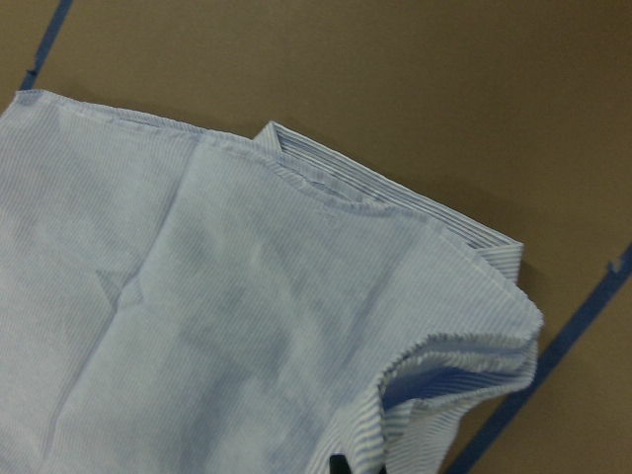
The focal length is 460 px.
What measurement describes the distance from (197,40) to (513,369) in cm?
27.5

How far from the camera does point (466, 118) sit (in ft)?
0.865

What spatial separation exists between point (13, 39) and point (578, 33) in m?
0.382

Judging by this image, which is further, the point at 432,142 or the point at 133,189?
the point at 133,189

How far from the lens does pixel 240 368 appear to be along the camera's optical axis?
0.279m

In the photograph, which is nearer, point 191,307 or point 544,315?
point 544,315

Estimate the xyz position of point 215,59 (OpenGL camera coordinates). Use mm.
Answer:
(-67, 115, -300)

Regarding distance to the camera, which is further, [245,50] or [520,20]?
[245,50]

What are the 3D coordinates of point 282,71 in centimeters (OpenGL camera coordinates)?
(-2.2, 10.4, -28.9)

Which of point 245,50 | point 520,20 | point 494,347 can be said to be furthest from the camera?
point 245,50

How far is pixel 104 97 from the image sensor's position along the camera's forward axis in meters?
0.320

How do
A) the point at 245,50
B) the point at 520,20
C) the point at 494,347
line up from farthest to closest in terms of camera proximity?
the point at 245,50 > the point at 520,20 > the point at 494,347

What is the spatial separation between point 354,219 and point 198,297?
10.7 cm

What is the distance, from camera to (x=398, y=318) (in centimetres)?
26.0

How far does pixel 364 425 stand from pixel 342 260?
0.394 ft

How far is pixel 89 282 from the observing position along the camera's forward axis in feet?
1.012

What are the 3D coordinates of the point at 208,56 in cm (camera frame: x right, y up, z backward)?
(-7.1, 11.8, -30.1)

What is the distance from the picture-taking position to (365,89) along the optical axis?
0.908 feet

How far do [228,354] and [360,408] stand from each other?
133 mm

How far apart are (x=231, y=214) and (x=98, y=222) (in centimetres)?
9.7

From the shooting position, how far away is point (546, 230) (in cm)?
25.6

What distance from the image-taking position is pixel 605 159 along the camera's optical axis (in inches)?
9.74

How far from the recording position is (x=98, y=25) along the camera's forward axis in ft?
1.051
